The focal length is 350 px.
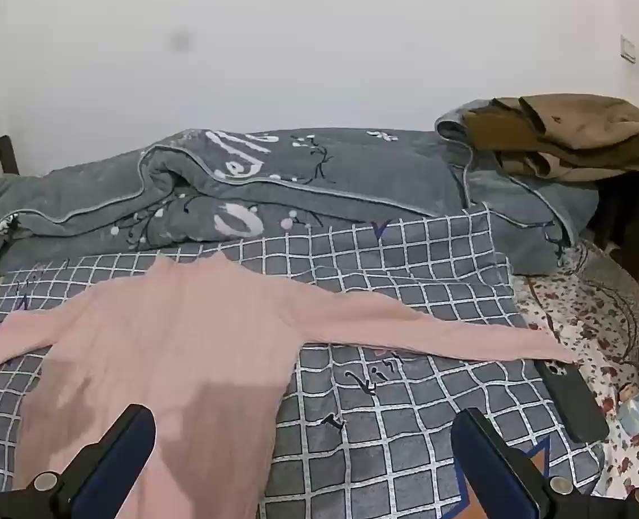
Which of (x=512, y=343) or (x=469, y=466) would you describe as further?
(x=512, y=343)

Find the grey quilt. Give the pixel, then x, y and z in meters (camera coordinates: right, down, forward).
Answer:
[196, 190], at (-0.244, -0.143, 0.661)

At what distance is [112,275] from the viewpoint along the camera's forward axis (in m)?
0.565

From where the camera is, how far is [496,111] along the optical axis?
571 mm

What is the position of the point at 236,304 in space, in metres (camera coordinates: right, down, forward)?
(-0.120, 0.065, 0.494)

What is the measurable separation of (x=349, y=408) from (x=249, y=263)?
33.6cm

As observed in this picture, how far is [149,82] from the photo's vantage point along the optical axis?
2.871 ft

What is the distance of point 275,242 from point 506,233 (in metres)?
0.425

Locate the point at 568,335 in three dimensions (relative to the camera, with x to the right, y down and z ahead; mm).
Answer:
(404, 106, 448)

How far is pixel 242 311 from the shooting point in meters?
0.481

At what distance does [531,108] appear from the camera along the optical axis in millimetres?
535

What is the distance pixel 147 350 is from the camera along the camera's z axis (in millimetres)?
398

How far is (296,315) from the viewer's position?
18.47 inches

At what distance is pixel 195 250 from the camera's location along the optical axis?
0.631 meters

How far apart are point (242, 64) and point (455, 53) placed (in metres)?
0.603

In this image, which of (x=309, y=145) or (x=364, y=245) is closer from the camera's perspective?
(x=364, y=245)

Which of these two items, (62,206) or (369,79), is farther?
(369,79)

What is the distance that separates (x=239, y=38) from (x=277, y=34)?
0.106m
